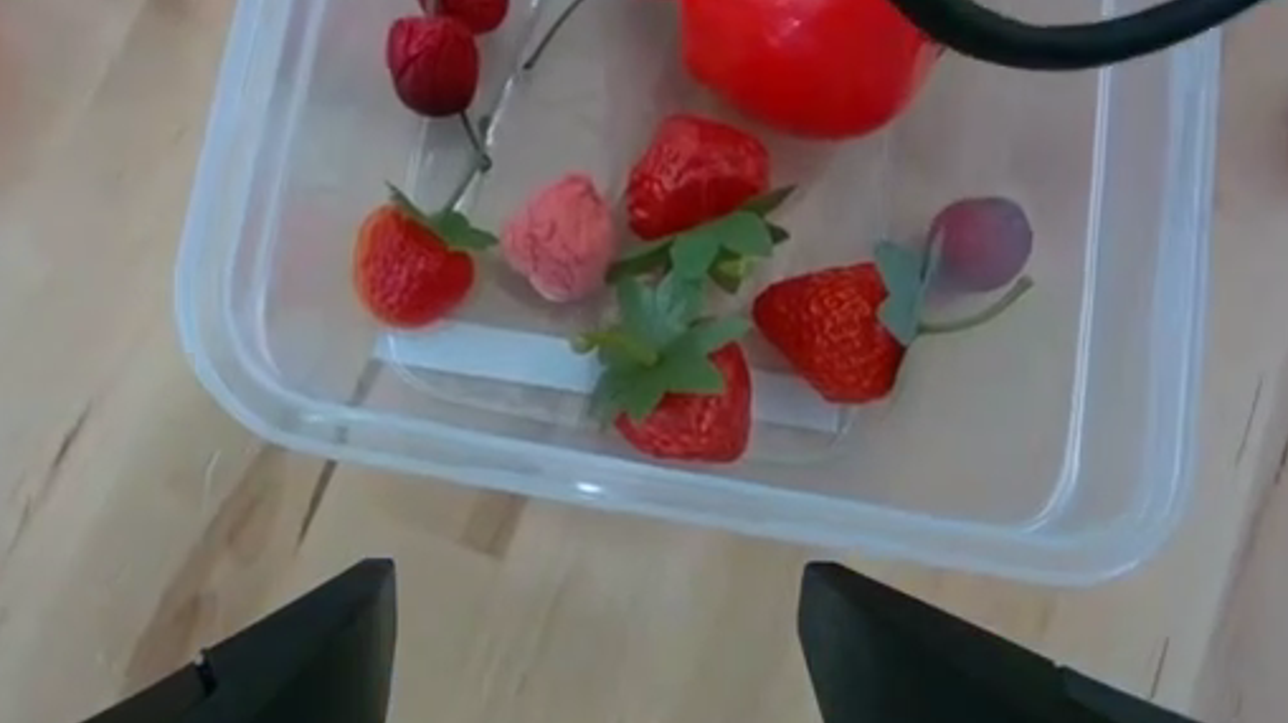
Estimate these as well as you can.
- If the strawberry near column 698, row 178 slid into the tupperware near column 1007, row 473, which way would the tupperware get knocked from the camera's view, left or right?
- right
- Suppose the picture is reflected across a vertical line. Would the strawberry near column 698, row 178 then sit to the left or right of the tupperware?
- right
